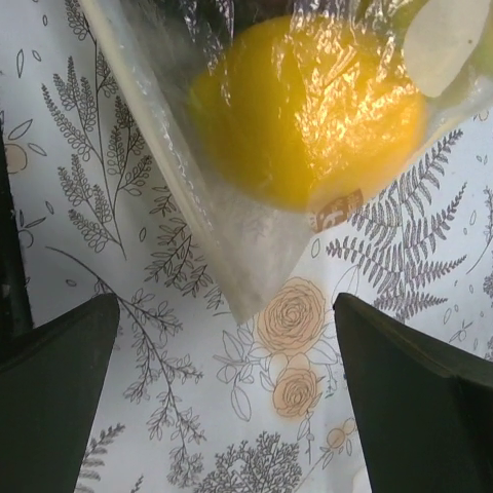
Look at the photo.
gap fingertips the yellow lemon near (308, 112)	7.3 cm
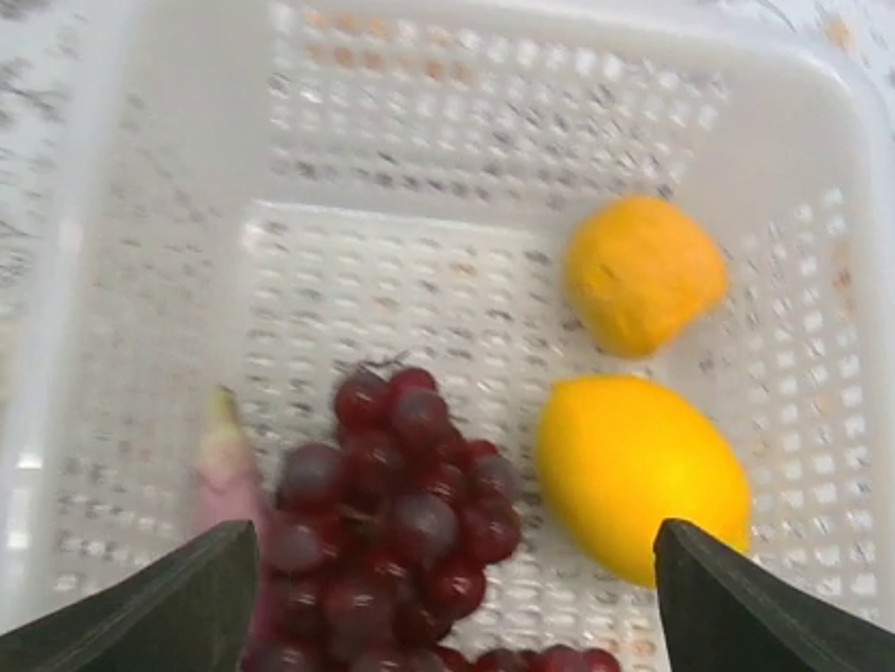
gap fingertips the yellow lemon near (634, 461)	14.9 cm
